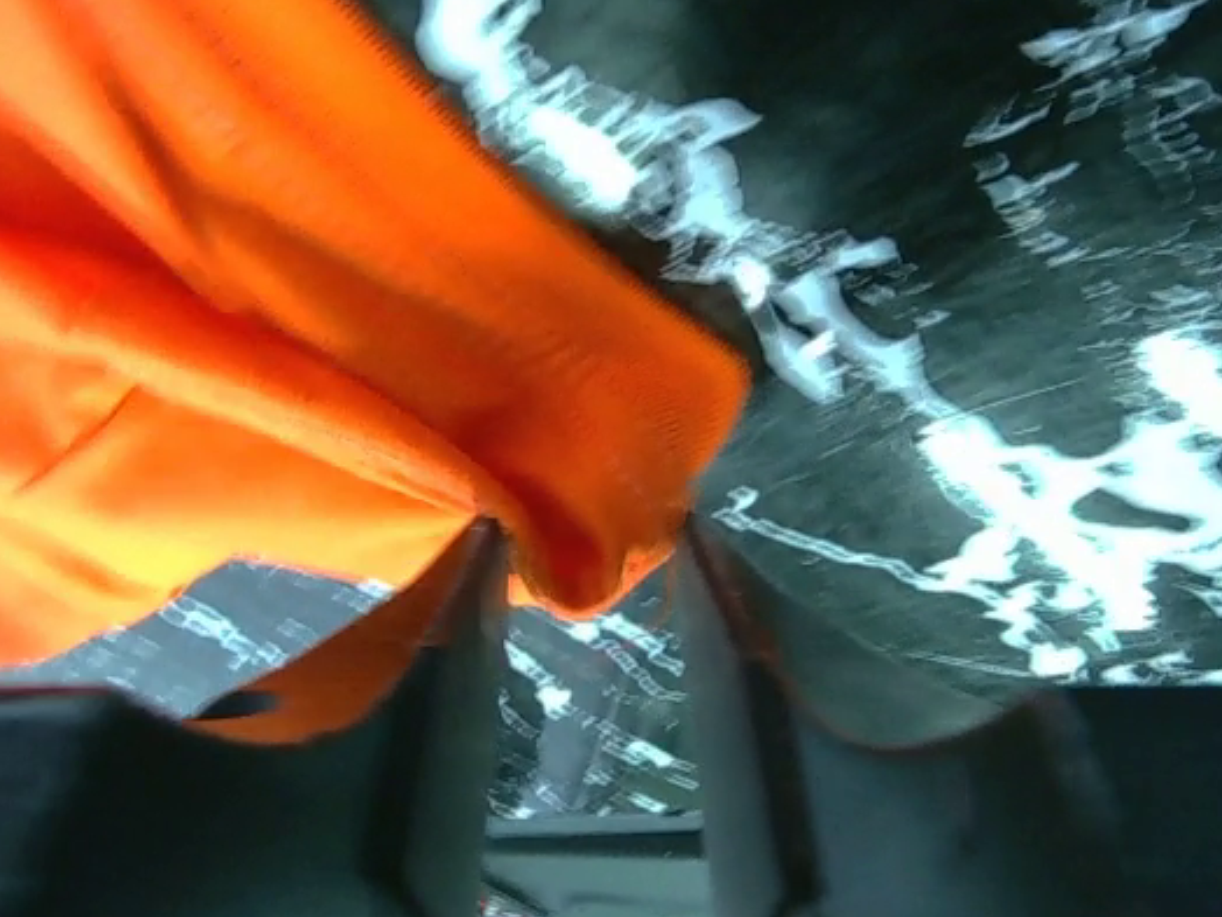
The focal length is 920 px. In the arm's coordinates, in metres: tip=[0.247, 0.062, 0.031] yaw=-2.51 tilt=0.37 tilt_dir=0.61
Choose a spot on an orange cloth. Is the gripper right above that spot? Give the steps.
Orange cloth: at (127, 267)
Going straight down, the gripper lands at: (592, 532)
Gap right in the picture: about -0.086 m
Gap up in the picture: about 0.027 m
Picture right, in the arm's axes = (cos(yaw), sin(yaw)) = (cos(-2.51), sin(-2.51)) = (-0.807, -0.590)
Picture up, in the arm's axes = (-sin(yaw), cos(yaw)) = (0.590, -0.807)
Move = gap right * picture right + gap up * picture up = -0.086 * (-0.807, -0.590) + 0.027 * (0.590, -0.807) = (0.085, 0.029) m
Target = tip + move = (0.247, 0.062) + (0.085, 0.029) = (0.332, 0.091) m
Distance to move = sqrt(0.085^2 + 0.029^2) = 0.090 m
Lined up (within 0.02 m)? 0.090 >= 0.02, so no
